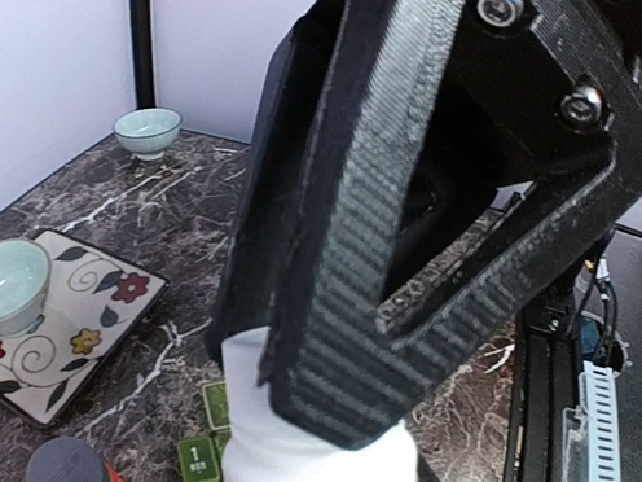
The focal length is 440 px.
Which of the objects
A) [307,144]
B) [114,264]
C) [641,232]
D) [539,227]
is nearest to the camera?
[539,227]

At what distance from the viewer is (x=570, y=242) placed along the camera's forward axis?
0.200ft

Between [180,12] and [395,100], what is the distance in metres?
0.822

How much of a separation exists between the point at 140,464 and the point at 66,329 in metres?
0.166

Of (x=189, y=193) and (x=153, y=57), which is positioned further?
(x=153, y=57)

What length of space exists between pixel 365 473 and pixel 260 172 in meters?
0.058

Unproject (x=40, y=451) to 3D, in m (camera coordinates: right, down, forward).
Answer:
(-0.167, 0.126, 0.208)

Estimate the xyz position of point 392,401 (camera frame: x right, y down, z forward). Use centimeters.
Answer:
(0.9, 2.0, 5.4)

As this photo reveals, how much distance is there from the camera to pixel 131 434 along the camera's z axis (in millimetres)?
331

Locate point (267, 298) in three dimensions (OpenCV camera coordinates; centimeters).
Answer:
(-1.0, 1.1, 8.3)

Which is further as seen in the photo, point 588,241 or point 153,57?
point 153,57

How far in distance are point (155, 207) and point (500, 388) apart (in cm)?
48.1

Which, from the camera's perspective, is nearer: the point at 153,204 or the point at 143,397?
the point at 143,397

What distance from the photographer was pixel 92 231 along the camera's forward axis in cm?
52.9

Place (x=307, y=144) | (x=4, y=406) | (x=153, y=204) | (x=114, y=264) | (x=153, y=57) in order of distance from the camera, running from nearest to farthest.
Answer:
(x=307, y=144) < (x=4, y=406) < (x=114, y=264) < (x=153, y=204) < (x=153, y=57)

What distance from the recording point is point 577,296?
50.4 cm

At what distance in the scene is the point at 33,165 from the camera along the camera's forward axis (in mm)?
608

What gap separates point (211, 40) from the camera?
0.727 m

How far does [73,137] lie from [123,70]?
17.1 centimetres

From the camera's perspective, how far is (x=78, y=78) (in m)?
0.648

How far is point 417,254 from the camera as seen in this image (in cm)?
10.4

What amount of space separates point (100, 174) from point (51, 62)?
20.5cm

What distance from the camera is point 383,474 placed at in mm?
61
